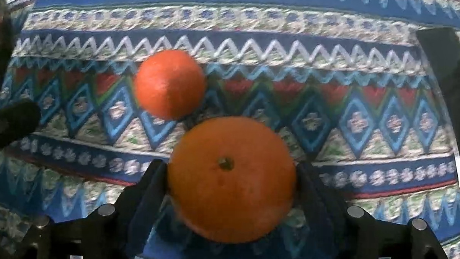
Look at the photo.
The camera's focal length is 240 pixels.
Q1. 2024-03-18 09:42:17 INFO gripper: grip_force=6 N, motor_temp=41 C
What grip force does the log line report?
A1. The log line reports a grip force of 6 N.

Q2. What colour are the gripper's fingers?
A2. The gripper's fingers are black.

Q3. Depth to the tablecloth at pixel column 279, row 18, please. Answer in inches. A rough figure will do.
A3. 7

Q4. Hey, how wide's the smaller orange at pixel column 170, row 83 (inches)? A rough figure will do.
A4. 2

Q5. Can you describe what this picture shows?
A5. Two round orange fruits, one larger than the other, sit on a patterned cloth, with the larger one between the black fingers of a gripper.

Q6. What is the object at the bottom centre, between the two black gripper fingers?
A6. A large orange citrus fruit

